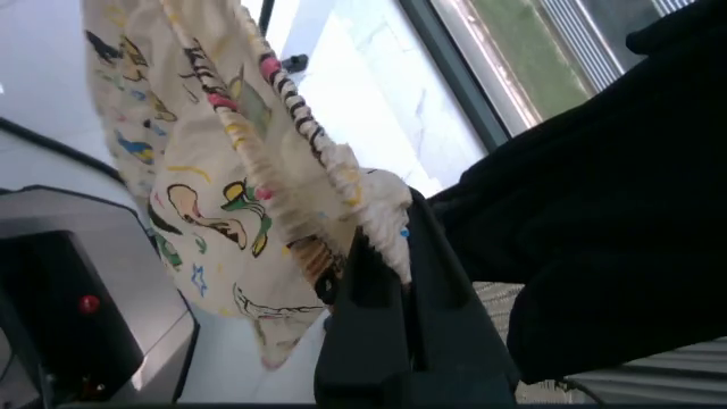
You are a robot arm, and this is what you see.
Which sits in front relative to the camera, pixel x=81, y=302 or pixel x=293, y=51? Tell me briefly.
Pixel x=81, y=302 sits closer.
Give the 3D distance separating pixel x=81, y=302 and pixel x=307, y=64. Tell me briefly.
Around 3.3 feet, point to point.
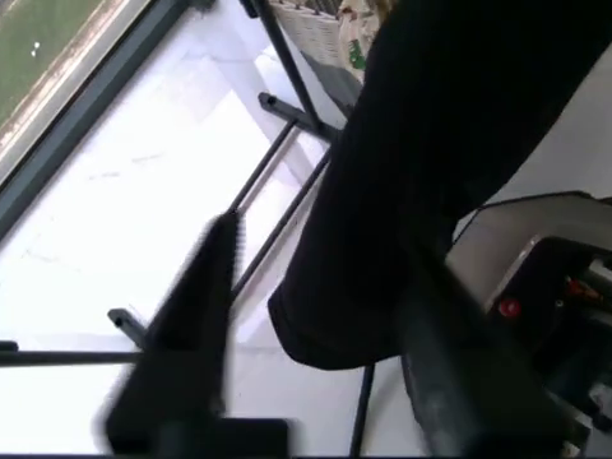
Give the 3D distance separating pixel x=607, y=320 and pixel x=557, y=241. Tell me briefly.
Around 0.5 feet, point to point.
